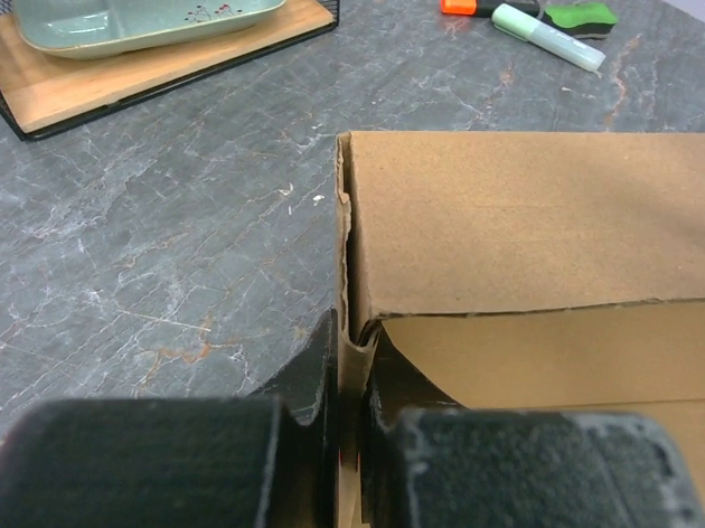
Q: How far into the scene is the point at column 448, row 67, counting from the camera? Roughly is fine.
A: That's 16 in.
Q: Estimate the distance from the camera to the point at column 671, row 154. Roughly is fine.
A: The point at column 671, row 154 sits about 4 in away.
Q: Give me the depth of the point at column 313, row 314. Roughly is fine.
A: The camera is 11 in from the point at column 313, row 314.
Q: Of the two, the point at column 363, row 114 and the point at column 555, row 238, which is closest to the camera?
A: The point at column 555, row 238.
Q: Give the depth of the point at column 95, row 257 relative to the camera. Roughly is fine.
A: Approximately 11 in.
